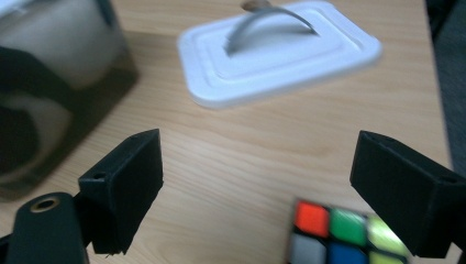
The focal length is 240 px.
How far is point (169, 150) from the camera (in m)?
0.24
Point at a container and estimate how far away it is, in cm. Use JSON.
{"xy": [54, 83], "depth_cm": 21.5}
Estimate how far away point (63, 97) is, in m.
0.23
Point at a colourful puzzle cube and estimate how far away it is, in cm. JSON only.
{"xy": [340, 233], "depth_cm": 12.0}
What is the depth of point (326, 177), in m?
0.20
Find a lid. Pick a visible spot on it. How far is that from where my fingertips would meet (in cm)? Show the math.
Where the fingertips would meet: at (251, 145), depth ≈ 11.2 cm
Lid: at (280, 52), depth ≈ 30.4 cm
Ahead = object depth - fingertip depth = 30.4 - 11.2 = 19.2 cm
Right of the fingertips ≈ 5.3 cm
Down from the fingertips ≈ -10.8 cm
Distance = sqrt(ahead^2 + right^2 + down^2) = sqrt(19.2^2 + 5.3^2 + (-10.8)^2) = 22.7 cm
